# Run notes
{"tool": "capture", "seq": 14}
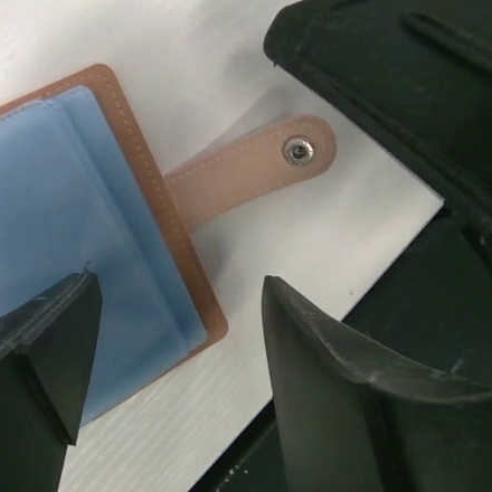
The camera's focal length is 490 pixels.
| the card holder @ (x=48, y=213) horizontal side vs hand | left |
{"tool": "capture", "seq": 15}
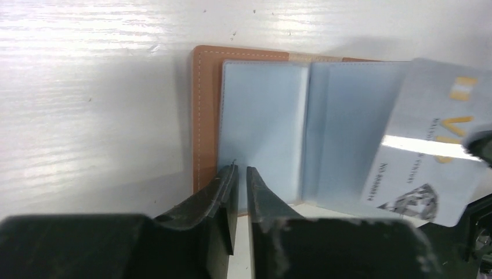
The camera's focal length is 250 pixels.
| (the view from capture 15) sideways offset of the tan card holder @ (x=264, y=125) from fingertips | right 13 millimetres |
